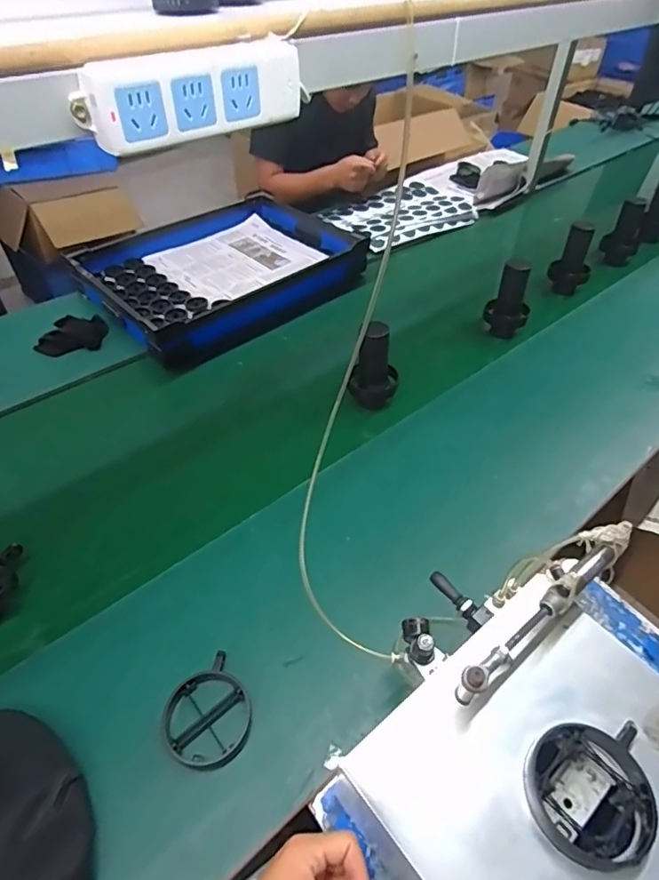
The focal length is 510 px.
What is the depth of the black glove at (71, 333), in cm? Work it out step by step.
Opposite edges: (34, 346), (108, 333)
True span ≈ 16.4 cm
Span in pixels = √((108 − 34)² + (346 − 333)²) = 75 px
Distance from the camera = focal length × true span ÷ span in pixels = 510 × 16.4 ÷ 75 = 111.5 cm
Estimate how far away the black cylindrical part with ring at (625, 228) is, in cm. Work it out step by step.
Opposite edges: (645, 201), (606, 264)
True span ≈ 20.0 cm
Span in pixels = √((645 − 606)² + (264 − 201)²) = 74 px
Distance from the camera = focal length × true span ÷ span in pixels = 510 × 20.0 ÷ 74 = 137.8 cm
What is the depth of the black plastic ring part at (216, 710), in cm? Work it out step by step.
Opposite edges: (217, 651), (217, 769)
True span ≈ 13.9 cm
Span in pixels = 769 − 651 = 118 px
Distance from the camera = focal length × true span ÷ span in pixels = 510 × 13.9 ÷ 118 = 60.1 cm
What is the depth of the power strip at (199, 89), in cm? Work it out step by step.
Opposite edges: (70, 114), (301, 83)
True span ≈ 17.9 cm
Span in pixels = √((301 − 70)² + (114 − 83)²) = 233 px
Distance from the camera = focal length × true span ÷ span in pixels = 510 × 17.9 ÷ 233 = 39.2 cm
